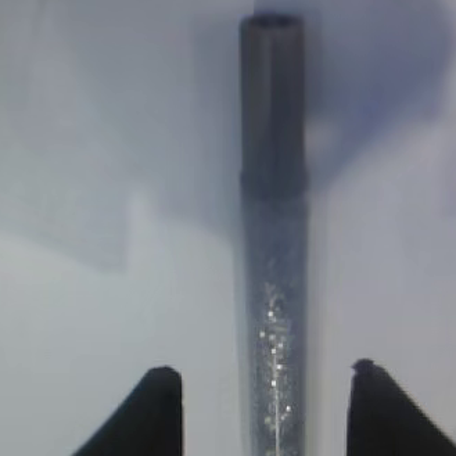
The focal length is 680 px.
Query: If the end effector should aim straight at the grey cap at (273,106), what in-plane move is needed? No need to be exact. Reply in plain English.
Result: 0.00 metres to the right and 0.05 metres up in the gripper's frame.
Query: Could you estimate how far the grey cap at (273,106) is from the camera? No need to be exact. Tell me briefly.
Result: Roughly 0.13 metres from the viewpoint.
